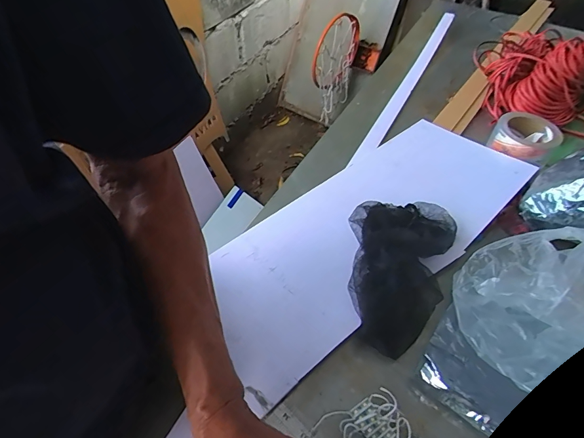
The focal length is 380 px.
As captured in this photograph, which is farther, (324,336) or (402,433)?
(324,336)

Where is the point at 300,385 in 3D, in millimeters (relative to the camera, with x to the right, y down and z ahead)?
(9, 177, 405)

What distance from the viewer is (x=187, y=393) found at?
11.98 inches

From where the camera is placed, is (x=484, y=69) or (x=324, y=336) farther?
(x=484, y=69)

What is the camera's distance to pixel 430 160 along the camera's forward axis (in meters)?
0.717

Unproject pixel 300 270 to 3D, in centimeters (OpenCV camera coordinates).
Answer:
(1.1, 6.6, 48.7)

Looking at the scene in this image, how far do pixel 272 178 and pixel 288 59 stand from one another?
69.1cm

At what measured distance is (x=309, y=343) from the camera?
1.412 feet

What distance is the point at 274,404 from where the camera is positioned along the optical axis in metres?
0.389

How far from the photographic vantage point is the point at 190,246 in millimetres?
330

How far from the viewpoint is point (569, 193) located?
507 mm

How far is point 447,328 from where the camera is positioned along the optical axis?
44.3 cm

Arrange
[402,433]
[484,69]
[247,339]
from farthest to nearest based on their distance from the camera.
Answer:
[484,69], [247,339], [402,433]

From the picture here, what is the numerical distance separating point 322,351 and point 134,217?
9.73 inches

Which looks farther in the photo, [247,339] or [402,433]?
[247,339]

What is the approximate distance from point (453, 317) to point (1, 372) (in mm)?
415

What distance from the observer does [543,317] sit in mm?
363

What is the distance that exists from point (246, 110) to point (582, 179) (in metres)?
1.513

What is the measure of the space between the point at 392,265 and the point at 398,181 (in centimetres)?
24.7

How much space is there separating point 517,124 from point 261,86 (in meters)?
1.334

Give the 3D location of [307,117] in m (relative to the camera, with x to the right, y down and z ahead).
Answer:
(0.077, -0.524, 1.964)

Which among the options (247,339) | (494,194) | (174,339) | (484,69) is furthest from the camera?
(484,69)

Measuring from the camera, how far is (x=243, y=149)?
6.057ft
